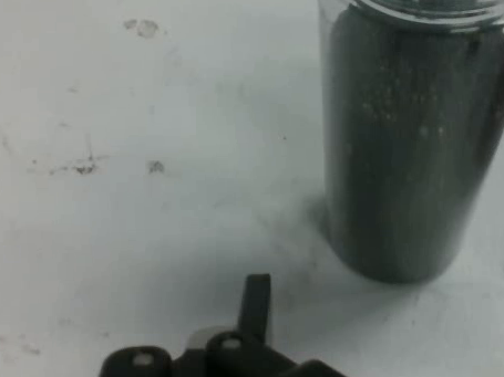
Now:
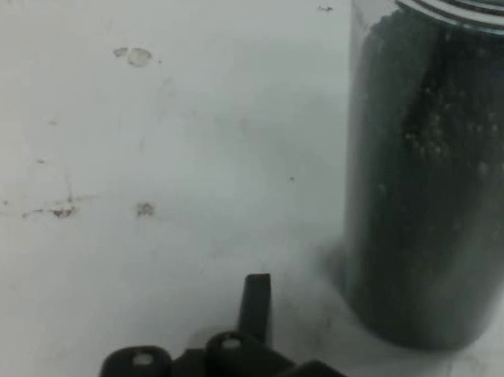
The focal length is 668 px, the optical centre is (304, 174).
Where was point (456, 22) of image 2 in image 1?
[395, 20]
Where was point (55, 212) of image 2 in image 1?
[79, 169]
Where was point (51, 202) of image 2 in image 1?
[74, 161]
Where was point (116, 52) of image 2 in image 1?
[127, 24]
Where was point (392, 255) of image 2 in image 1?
[363, 204]
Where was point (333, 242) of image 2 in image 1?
[320, 194]
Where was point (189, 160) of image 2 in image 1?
[194, 123]
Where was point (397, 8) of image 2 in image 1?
[350, 10]
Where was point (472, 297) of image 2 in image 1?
[431, 238]
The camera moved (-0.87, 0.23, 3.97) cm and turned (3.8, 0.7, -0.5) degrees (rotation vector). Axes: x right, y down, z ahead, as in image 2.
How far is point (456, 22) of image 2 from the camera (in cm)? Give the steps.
Same point in image 1: (395, 20)
Lens distortion: small
Without the rotation = (395, 20) rotated by (-3.8, -0.7, 0.5) degrees = (387, 67)
Disparity in x = 387 - 456 = -69 px
Pixels from centre = 387 - 304 = 83 px
Depth = (focal length * move right - pixels from centre * move ahead) / disparity = (668 * (-0.87) - 83 * 3.97) / (-69) = (-581.16 - 329.51) / (-69) = -910.67 / (-69) = 13.2 cm
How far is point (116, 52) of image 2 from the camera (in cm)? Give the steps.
Same point in image 1: (127, 24)
Lens distortion: small
Without the rotation = (127, 24) rotated by (-3.8, -0.7, 0.5) degrees = (122, 68)
Disparity in y = 68 - 52 = 16 px
Pixels from centre = 68 - 174 = -106 px
Depth = (focal length * move down - pixels from centre * move ahead) / disparity = (668 * 0.23 - (-106) * 3.97) / 16 = (153.64 - (-420.82)) / 16 = 574.46 / 16 = 35.9 cm
